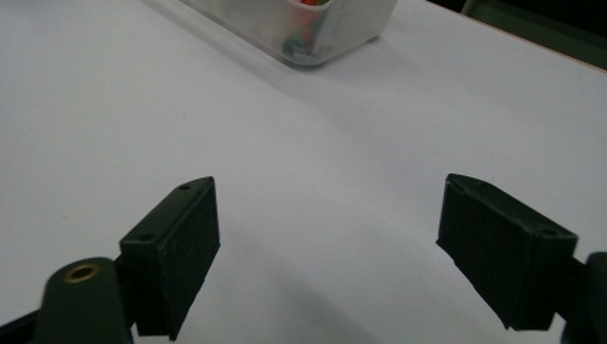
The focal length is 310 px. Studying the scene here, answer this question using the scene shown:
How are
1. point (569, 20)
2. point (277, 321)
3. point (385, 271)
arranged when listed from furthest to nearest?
point (569, 20)
point (385, 271)
point (277, 321)

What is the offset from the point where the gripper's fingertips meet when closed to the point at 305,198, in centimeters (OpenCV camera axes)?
(-0.7, 0.8, 5.6)

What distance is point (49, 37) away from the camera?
0.763 ft

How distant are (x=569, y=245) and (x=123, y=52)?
277 mm

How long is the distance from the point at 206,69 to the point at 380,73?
0.466ft

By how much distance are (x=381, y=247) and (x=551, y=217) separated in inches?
4.57

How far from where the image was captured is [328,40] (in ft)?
0.767

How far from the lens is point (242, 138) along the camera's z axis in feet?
0.627

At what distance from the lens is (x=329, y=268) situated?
0.145m

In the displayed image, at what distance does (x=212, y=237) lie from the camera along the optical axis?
9.1 cm

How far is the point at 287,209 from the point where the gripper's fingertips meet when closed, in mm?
54

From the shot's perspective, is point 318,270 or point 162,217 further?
point 318,270

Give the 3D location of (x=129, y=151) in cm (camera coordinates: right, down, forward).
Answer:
(-9.7, -1.1, 17.3)

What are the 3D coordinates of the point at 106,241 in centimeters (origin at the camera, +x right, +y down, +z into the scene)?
(-8.7, 3.1, 13.7)

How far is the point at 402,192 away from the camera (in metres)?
0.182

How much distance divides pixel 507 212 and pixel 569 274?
0.054ft

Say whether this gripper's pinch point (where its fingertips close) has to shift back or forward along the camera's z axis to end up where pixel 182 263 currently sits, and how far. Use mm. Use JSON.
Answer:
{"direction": "back", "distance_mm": 40}

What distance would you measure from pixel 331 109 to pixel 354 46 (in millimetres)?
88

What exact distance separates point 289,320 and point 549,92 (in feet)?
1.038

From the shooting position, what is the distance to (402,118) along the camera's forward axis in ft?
0.752

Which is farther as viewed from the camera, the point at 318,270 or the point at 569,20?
the point at 569,20

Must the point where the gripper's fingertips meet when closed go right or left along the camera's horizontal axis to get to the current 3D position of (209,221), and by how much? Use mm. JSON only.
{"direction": "left", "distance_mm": 35}

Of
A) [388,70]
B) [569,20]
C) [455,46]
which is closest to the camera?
[388,70]

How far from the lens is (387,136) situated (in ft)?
0.698

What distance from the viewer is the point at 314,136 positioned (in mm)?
201

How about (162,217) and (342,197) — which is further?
(342,197)

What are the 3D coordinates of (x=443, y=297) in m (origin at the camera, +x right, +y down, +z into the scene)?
(0.065, 0.058, 0.144)
